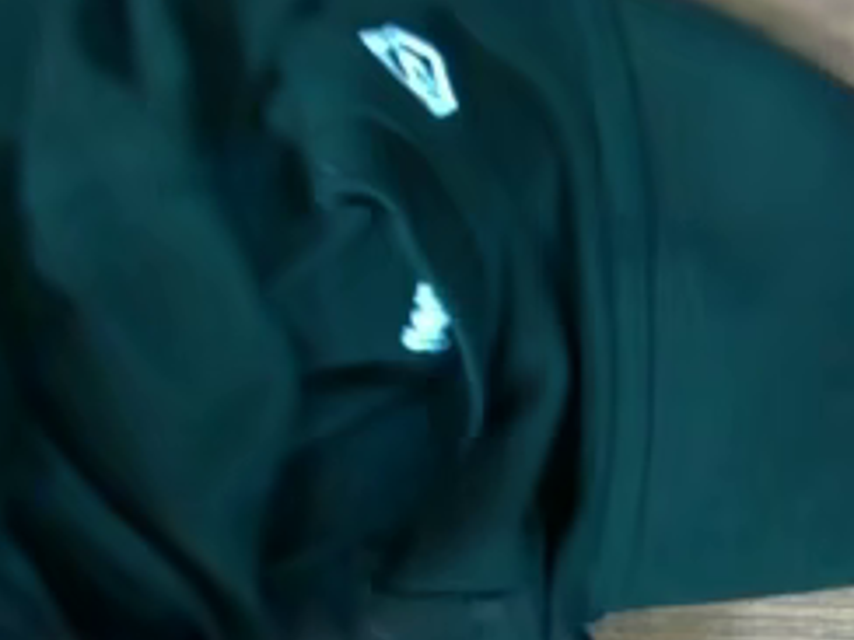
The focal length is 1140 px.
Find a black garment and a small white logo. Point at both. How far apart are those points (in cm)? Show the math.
Black garment: at (257, 320), depth ≈ 22.4 cm
Small white logo: at (397, 47), depth ≈ 20.7 cm
Gap across the image ≈ 5.6 cm
Depth gap = 22.4 − 20.7 = 1.7 cm
Distance = √(gap across the image² + depth gap²) = √(5.6² + 1.7²) = 5.9 cm
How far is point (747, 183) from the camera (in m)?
0.208
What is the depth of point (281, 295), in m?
0.224
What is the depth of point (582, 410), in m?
0.221
